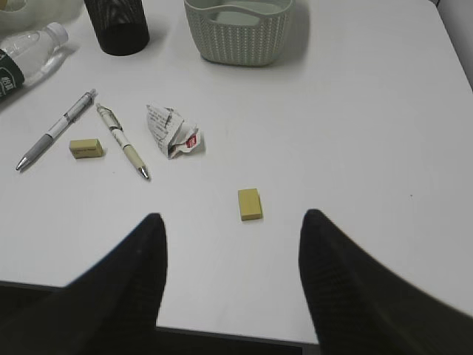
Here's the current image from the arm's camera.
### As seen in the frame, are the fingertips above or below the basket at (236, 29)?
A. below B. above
A

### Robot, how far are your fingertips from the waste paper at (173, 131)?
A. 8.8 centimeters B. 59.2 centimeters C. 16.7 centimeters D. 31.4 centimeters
D

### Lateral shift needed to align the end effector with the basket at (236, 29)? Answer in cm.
right 1.1 centimeters

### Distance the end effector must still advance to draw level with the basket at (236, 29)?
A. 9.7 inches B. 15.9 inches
B

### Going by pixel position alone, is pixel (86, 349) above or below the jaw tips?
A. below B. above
A

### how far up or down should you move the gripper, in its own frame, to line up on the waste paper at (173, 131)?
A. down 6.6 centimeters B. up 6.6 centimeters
A

